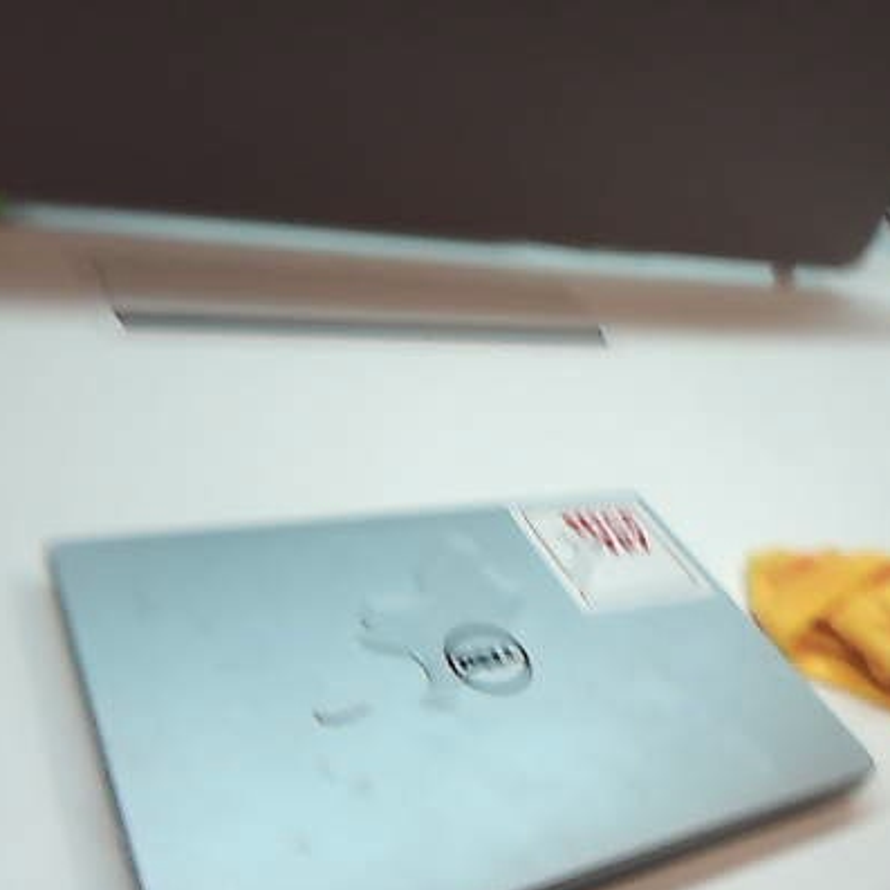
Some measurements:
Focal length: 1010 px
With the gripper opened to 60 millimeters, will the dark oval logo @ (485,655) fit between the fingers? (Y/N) Y
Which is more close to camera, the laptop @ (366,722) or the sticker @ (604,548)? the laptop
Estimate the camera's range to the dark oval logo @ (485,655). roughly 46.6 centimeters
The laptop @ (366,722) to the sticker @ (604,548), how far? roughly 19.6 centimeters
